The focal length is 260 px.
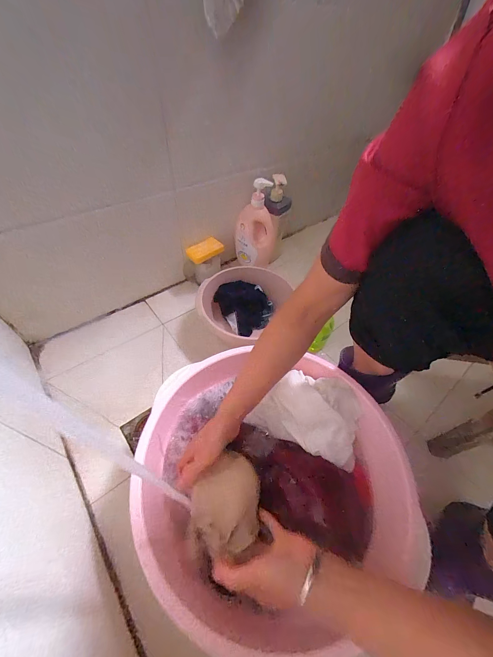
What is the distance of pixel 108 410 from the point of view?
583 mm

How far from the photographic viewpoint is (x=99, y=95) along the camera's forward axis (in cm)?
34.9

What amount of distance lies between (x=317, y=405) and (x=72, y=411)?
509mm

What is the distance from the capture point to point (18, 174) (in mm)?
423

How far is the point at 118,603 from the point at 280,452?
1.050 ft

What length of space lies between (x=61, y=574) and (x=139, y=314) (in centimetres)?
56.0

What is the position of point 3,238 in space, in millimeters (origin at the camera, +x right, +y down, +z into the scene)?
(-454, -168, 490)

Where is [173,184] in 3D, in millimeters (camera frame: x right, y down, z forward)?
(-172, -339, 621)

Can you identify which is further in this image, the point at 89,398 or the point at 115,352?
the point at 115,352

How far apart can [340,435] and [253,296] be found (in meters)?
0.43

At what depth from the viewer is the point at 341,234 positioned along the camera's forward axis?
0.891 ft

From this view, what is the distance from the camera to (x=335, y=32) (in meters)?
0.52

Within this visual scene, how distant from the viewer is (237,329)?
72.5 centimetres

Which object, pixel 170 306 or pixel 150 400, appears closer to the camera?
pixel 150 400

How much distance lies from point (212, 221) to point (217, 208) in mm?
43

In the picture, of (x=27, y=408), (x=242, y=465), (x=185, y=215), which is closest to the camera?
(x=242, y=465)

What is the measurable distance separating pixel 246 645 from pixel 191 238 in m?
0.83

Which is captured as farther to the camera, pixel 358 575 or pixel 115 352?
pixel 115 352

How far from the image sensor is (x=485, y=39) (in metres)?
0.17

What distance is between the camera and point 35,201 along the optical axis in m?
0.48

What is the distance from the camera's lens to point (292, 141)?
70.9cm

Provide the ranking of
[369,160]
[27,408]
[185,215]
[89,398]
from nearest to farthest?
[369,160], [27,408], [89,398], [185,215]

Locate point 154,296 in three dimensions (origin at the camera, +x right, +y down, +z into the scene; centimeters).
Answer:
(-27.6, -9.5, 78.5)
